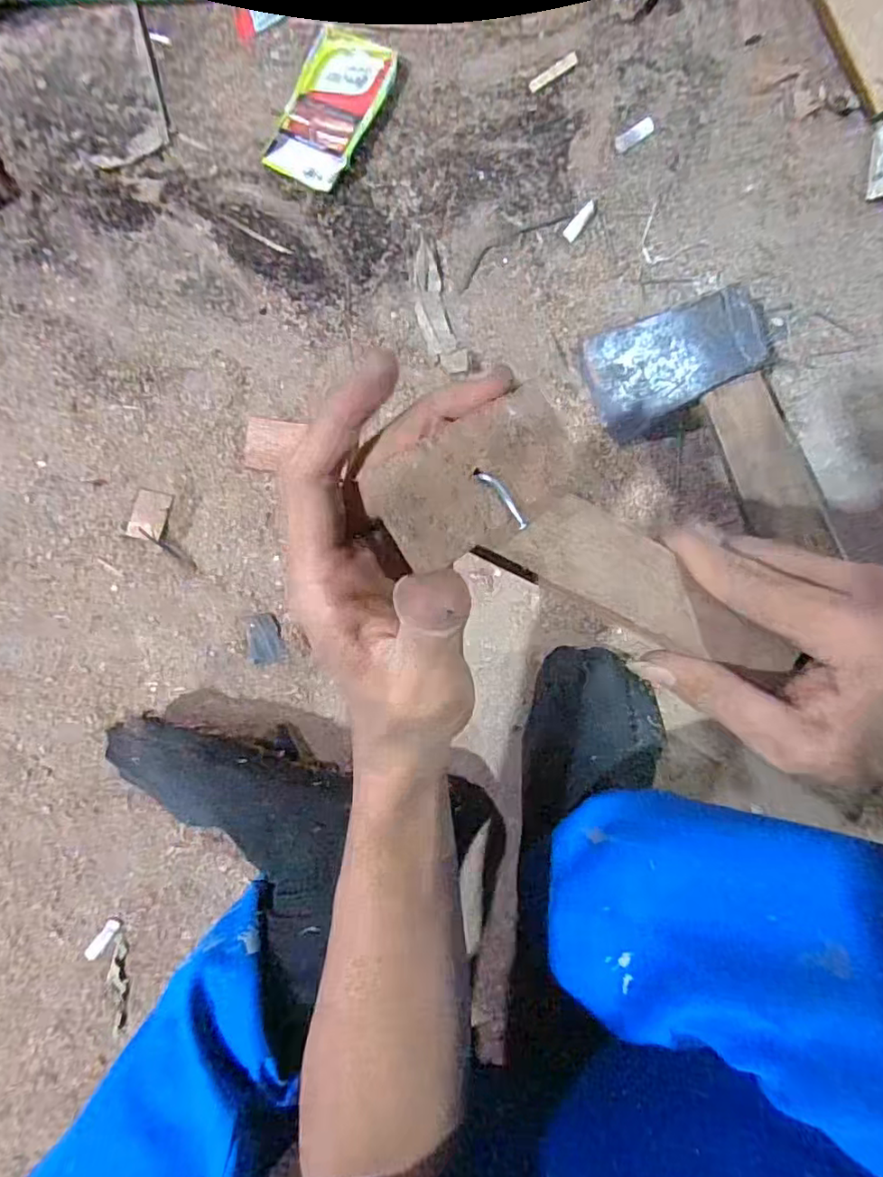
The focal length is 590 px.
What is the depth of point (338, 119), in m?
0.405
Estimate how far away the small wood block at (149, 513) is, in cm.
42.4
